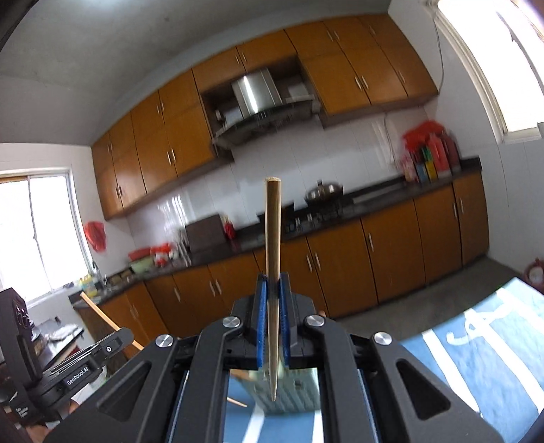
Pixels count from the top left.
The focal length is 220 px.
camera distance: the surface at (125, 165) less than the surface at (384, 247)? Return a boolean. False
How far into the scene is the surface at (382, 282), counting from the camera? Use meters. 1.40m
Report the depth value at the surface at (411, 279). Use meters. 1.35m
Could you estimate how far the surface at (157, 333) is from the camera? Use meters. 1.68m
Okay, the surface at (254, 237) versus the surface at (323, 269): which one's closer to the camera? The surface at (323, 269)
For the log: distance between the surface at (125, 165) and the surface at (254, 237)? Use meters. 1.58m
